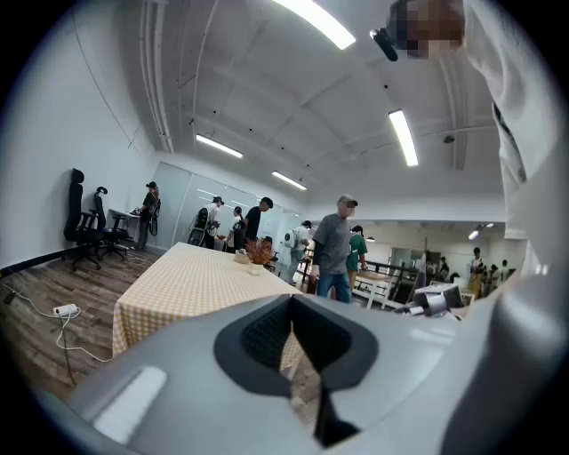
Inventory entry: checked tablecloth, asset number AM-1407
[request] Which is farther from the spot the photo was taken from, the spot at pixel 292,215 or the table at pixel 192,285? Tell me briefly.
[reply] That's the spot at pixel 292,215.
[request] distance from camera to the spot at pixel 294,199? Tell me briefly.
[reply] 5.47 m or so.
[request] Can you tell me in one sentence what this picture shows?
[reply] A fisheye view over a grey gripper with black jaws shows a large white room with a table under a checked cloth, black office chairs by the wall and several people standing around.
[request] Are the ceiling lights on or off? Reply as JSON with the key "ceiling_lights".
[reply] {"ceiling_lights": "on"}
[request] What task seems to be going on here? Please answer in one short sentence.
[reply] Someone seems to be holding or moving a gripper near a table, but no specific task is clear.
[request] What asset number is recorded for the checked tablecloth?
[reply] AM-1407
